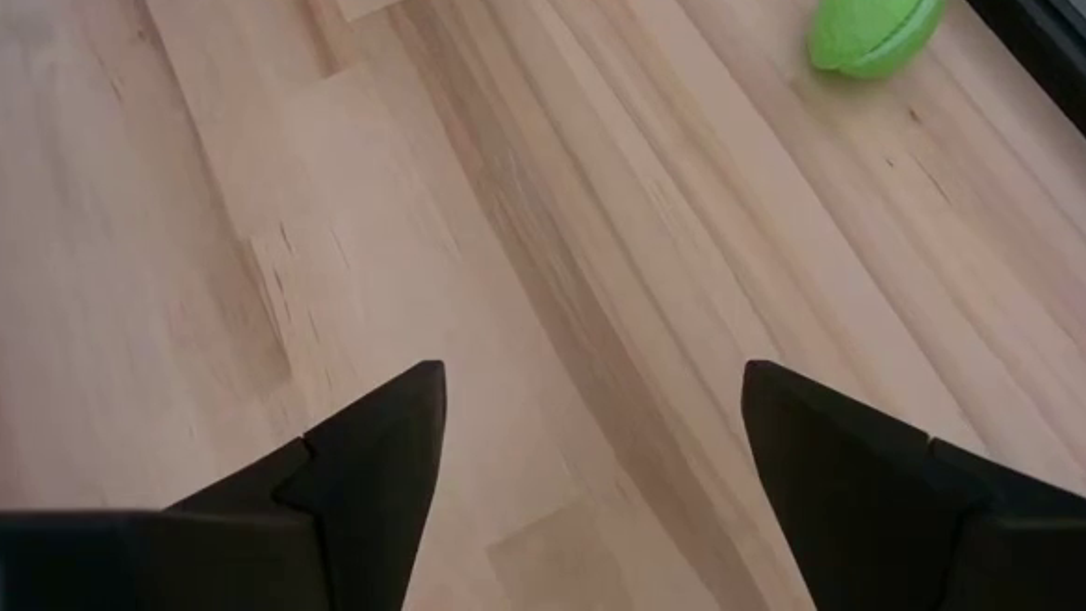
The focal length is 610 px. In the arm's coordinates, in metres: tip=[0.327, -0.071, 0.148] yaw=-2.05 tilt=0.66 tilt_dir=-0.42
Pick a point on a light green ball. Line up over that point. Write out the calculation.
Light green ball: at (879, 10)
Going straight down, the gripper lands at: (590, 435)
Error right in the image: about 0.134 m
Error up in the image: about 0.182 m
Image right, in the arm's axes = (cos(yaw), sin(yaw)) = (cos(-2.05), sin(-2.05)) = (-0.461, -0.887)
Image up, in the arm's axes = (-sin(yaw), cos(yaw)) = (0.887, -0.461)
Move = error right * image right + error up * image up = 0.134 * (-0.461, -0.887) + 0.182 * (0.887, -0.461) = (0.100, -0.203) m
Goal = tip + move = (0.327, -0.071) + (0.100, -0.203) = (0.427, -0.274) m
Distance to move = sqrt(0.100^2 + (-0.203)^2) = 0.226 m
Already lined up (within 0.02 m)? 0.226 >= 0.02, so no
